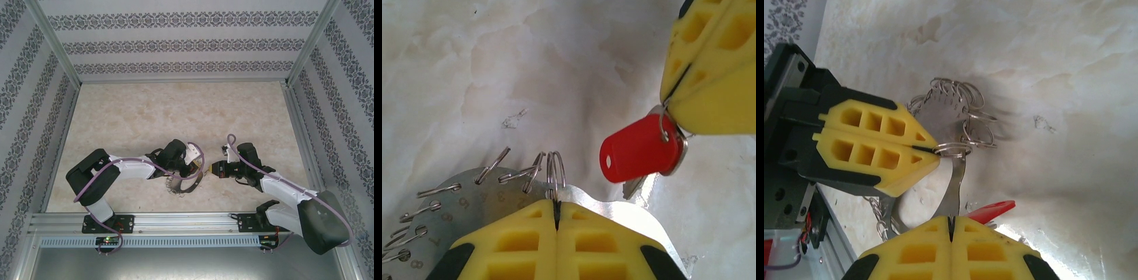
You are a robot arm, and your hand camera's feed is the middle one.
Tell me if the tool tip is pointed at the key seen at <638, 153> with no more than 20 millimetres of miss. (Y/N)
N

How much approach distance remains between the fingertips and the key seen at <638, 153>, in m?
0.020 metres

